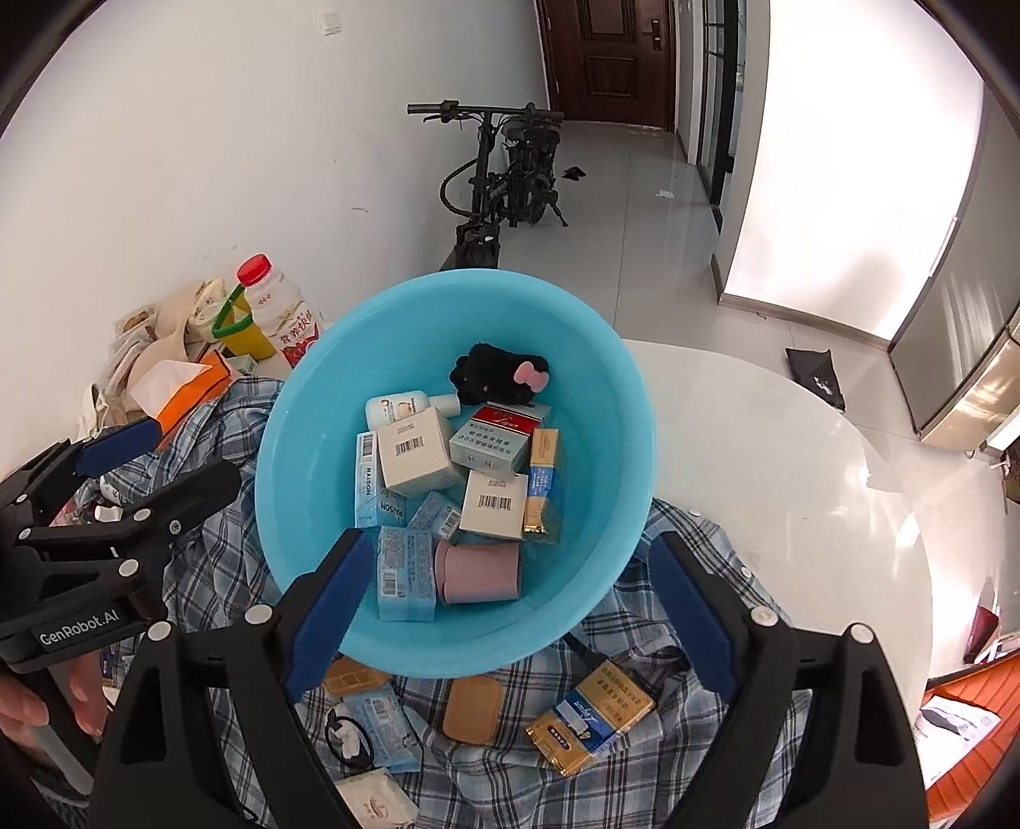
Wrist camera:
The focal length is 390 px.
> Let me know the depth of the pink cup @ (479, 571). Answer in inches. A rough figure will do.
11 in
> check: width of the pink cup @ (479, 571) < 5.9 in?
yes
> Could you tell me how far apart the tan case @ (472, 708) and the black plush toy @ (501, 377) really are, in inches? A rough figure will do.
11 in
